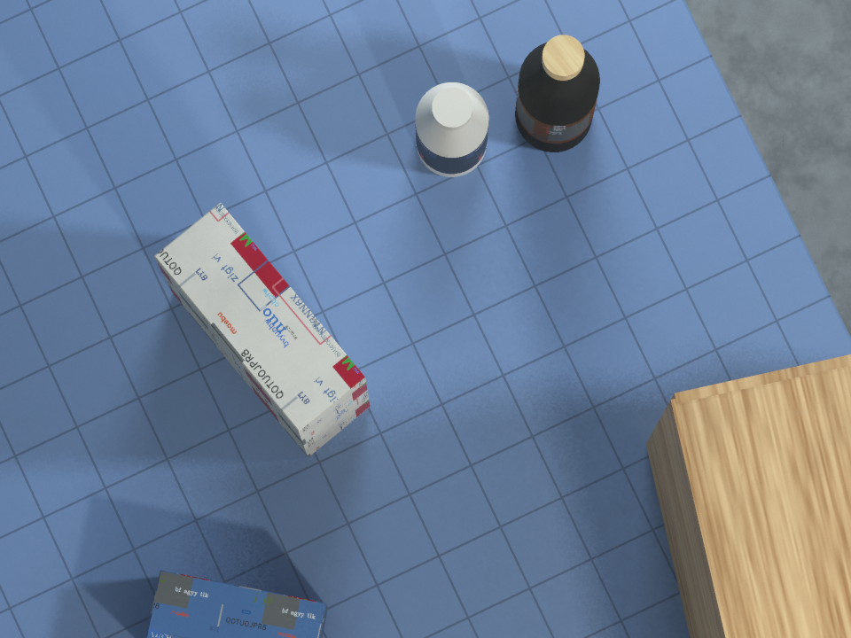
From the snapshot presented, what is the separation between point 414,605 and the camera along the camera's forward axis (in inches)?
114.66

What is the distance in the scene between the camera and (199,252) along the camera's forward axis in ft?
9.01

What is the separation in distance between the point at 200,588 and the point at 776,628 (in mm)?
475

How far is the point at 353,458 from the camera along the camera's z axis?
292.7cm

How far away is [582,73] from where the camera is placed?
278.4cm

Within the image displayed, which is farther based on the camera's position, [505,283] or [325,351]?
[505,283]

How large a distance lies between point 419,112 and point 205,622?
0.41m

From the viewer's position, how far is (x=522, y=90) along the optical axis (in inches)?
110.99

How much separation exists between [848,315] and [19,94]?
3.295 feet

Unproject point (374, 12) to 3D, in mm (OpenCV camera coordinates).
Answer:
(-40, -238, 2972)

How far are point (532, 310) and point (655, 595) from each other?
0.778ft

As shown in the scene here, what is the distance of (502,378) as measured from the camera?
293.4 cm

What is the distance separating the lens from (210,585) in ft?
9.34

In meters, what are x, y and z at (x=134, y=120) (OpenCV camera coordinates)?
(-0.225, -0.154, 2.961)

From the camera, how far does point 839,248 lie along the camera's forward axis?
3655 mm

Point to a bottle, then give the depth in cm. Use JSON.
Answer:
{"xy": [557, 95], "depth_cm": 278.8}
